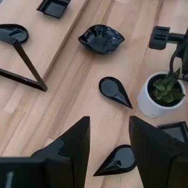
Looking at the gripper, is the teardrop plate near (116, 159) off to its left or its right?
Right
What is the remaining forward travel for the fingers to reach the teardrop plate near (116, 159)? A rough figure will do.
0.17 meters
